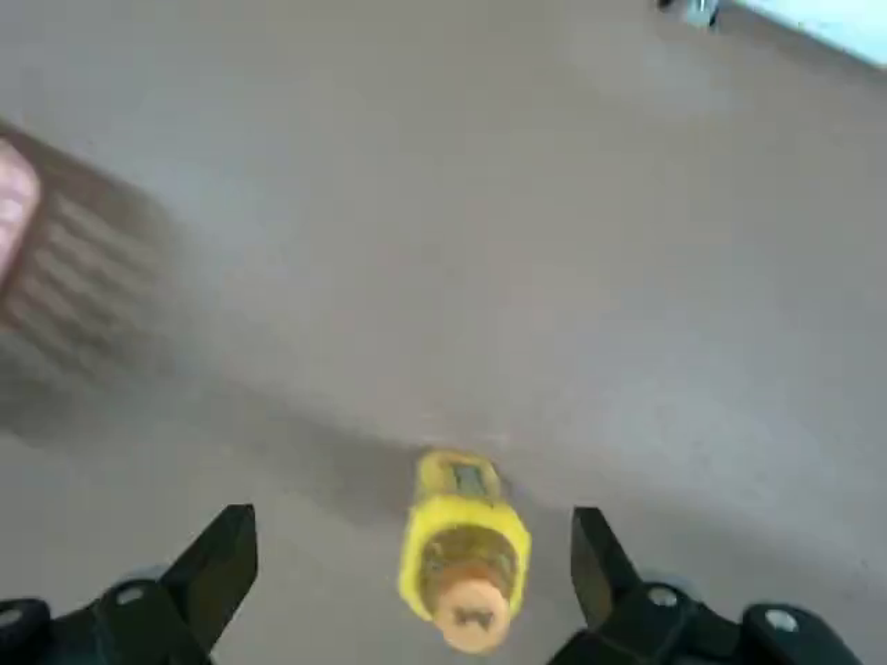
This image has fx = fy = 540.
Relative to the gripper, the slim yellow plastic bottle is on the right.
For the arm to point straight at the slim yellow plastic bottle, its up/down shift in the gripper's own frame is 8.0 centimetres down.
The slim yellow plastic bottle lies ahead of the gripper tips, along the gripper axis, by 13.4 centimetres.
